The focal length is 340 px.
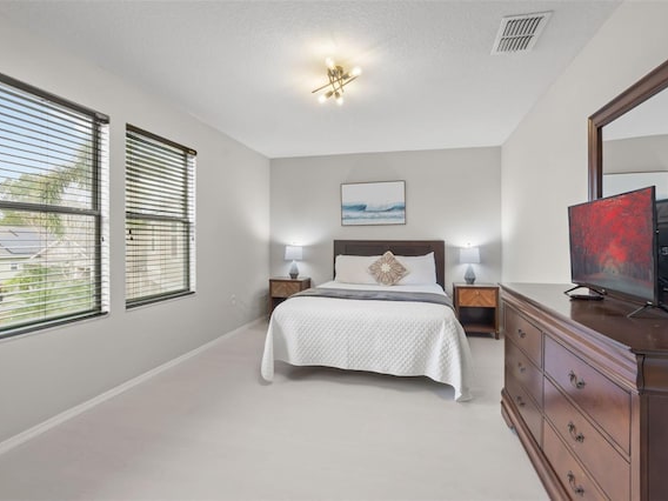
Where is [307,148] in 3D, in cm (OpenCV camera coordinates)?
(-39, -149, 500)

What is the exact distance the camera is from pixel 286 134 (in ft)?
14.1

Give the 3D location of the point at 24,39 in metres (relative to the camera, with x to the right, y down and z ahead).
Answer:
(-1.95, -1.32, 2.12)

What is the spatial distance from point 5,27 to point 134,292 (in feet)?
6.50

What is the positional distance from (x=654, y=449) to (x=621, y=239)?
0.80 meters

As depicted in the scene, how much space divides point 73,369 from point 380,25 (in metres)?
3.11

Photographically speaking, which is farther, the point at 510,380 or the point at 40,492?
the point at 510,380

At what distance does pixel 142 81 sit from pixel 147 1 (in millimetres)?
1107

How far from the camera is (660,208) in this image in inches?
60.9

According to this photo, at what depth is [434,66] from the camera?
2626 mm

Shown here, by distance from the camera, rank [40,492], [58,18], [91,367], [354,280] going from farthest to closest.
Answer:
1. [354,280]
2. [91,367]
3. [58,18]
4. [40,492]

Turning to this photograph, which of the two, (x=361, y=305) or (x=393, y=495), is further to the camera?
(x=361, y=305)

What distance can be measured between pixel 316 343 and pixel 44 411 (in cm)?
195

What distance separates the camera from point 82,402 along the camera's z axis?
2465 millimetres

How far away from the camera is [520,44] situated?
2324 mm

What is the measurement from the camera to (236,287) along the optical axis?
4.57 metres

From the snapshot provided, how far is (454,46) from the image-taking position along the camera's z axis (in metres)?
2.36

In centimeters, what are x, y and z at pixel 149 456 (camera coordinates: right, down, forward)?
(-105, 118, 194)

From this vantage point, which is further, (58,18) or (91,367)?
(91,367)

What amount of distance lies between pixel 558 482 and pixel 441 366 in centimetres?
123

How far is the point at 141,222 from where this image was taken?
3.11 m

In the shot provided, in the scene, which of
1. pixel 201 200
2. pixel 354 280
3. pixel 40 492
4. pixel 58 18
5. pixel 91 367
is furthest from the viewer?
pixel 354 280

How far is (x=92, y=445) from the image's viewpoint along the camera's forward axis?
2.05m
